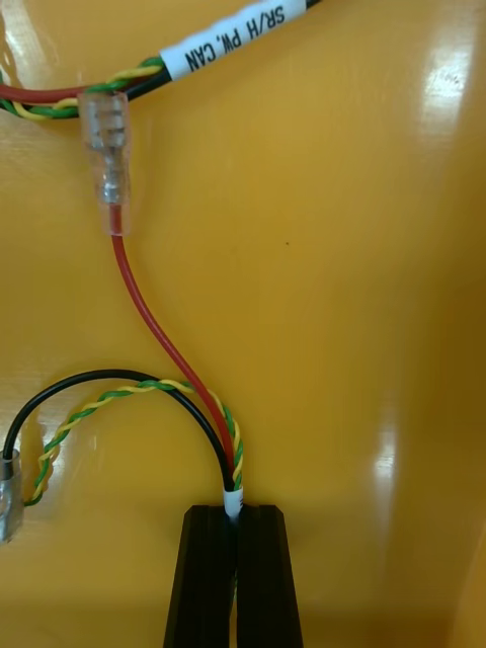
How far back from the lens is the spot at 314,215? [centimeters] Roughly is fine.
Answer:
8
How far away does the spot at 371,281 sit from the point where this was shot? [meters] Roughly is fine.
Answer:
0.08
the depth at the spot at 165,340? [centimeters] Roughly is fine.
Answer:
8
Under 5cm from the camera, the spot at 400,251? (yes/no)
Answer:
No.
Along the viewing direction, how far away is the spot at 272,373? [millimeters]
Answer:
87
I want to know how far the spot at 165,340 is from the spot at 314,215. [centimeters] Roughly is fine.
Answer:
4
